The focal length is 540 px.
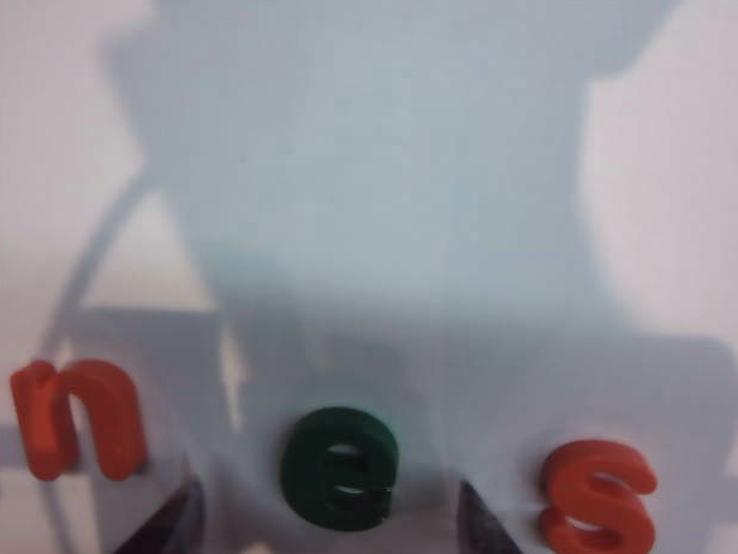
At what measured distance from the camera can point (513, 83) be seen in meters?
0.086

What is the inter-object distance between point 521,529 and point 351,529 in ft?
0.109

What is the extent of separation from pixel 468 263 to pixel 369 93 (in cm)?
3.3

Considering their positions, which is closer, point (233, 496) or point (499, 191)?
point (499, 191)

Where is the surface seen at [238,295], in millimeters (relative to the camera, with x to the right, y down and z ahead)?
(-24, 3, 101)

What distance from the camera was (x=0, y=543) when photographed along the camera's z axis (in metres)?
0.124

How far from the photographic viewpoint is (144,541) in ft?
0.261

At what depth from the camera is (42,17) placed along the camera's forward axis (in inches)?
3.62

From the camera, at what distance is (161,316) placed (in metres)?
0.104

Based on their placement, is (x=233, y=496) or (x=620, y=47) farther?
(x=233, y=496)

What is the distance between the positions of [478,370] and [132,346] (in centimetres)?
6.6

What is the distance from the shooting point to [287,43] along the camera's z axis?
8.9 centimetres

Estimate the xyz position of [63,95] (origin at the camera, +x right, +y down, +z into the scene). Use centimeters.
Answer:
(-5.2, -3.1, 9.5)

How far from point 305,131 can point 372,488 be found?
0.067 m

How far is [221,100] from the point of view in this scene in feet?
0.302

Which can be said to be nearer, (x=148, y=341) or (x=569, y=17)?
(x=569, y=17)

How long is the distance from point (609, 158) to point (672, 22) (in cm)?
2.1

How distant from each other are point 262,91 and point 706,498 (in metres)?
0.109

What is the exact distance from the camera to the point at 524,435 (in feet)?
0.335

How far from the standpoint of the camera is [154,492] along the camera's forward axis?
0.115m

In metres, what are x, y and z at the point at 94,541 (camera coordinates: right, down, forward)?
(-0.060, 0.057, 0.120)
